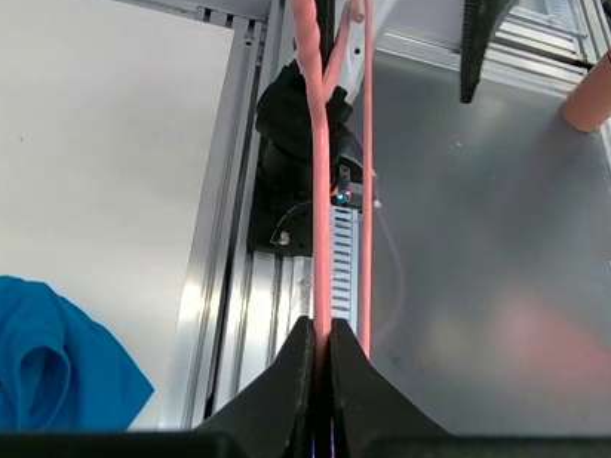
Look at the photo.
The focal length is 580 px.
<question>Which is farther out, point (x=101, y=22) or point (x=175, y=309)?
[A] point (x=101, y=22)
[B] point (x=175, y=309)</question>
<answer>A</answer>
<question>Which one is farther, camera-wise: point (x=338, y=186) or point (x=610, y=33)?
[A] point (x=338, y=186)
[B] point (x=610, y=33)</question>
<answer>B</answer>
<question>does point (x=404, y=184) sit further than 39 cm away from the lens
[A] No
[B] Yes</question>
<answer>B</answer>
